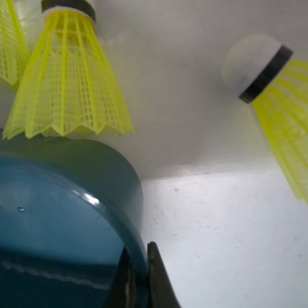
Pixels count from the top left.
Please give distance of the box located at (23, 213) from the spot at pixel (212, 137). roughly 16.8 centimeters
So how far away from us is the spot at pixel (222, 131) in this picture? roughly 11.7 centimeters
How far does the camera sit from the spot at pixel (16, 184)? roughly 13.2 centimeters
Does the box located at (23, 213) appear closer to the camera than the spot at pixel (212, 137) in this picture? no
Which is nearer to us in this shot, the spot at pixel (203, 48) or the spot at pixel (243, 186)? the spot at pixel (203, 48)
